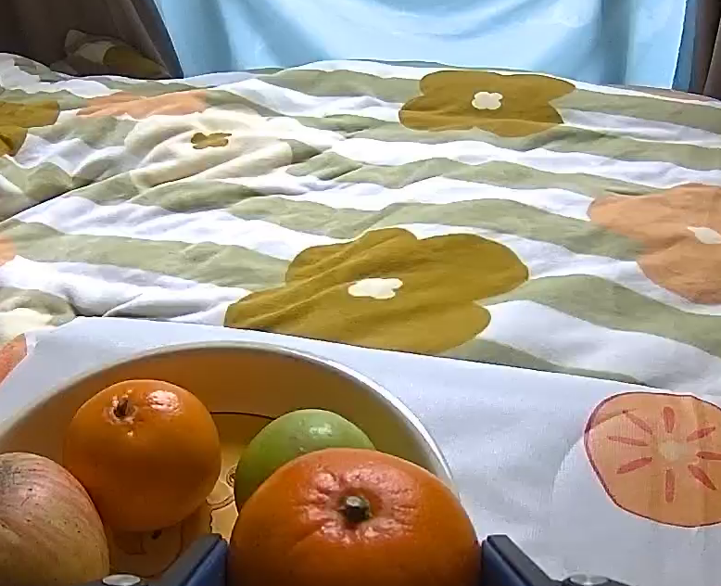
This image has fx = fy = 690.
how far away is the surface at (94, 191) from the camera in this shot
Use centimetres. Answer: 95.6 centimetres.
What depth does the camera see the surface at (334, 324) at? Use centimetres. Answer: Approximately 65.1 centimetres.
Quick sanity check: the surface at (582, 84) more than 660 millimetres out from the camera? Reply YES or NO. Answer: YES
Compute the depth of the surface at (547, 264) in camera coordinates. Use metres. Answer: About 0.714 metres from the camera.
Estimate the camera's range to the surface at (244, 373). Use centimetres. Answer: It's 29.1 centimetres away.
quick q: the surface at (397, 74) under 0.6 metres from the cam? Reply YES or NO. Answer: NO
